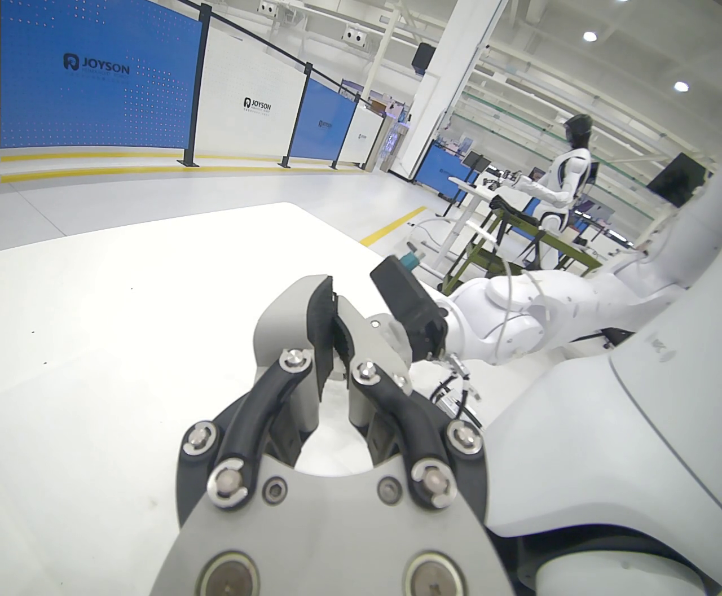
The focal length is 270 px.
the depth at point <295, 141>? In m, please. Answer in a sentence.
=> The camera is 3.55 m from point <295, 141>.
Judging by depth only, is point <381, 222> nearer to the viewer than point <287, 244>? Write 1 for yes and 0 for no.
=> 0
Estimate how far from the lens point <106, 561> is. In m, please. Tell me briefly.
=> 0.17 m.
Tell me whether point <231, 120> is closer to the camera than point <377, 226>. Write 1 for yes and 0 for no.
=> 1
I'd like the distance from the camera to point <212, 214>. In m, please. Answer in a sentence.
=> I'd say 0.61 m.
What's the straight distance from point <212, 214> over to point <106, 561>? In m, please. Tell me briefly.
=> approx 0.60 m
